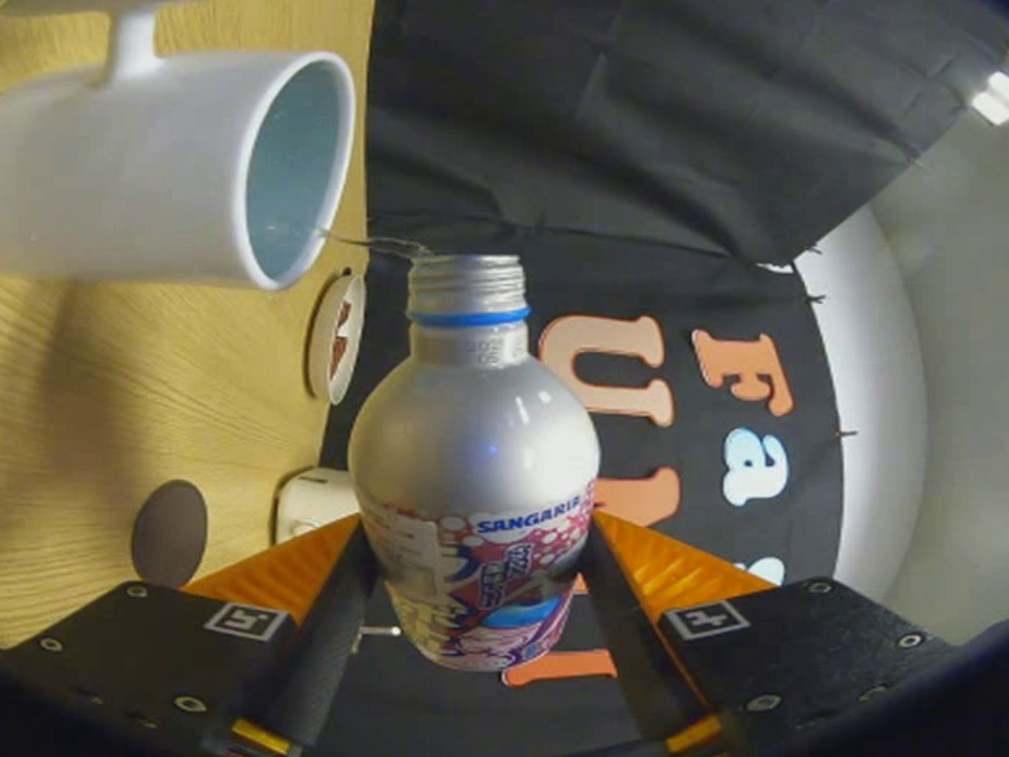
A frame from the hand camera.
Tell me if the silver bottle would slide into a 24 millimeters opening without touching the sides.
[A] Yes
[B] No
B
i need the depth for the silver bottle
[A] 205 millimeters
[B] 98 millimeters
B
